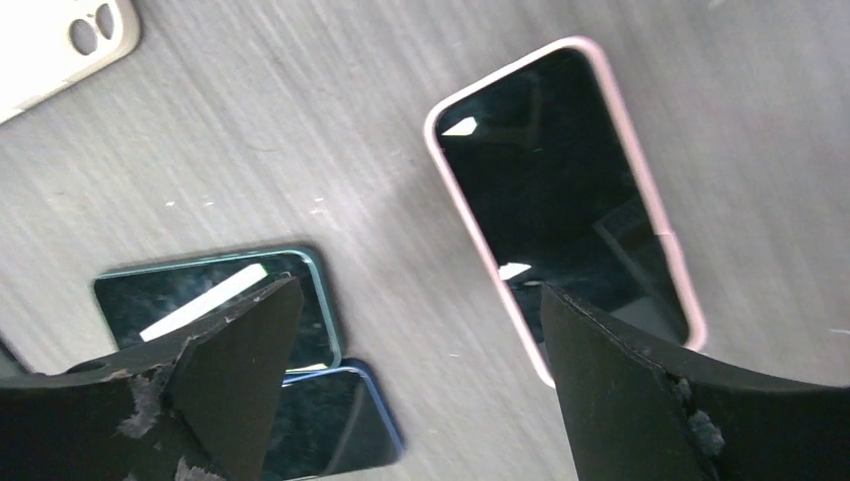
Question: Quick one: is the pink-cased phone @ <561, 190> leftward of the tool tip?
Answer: no

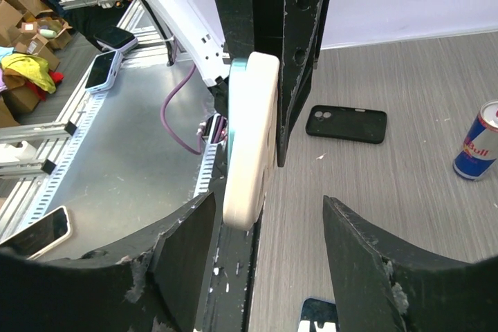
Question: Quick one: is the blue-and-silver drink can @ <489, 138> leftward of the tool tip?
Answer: no

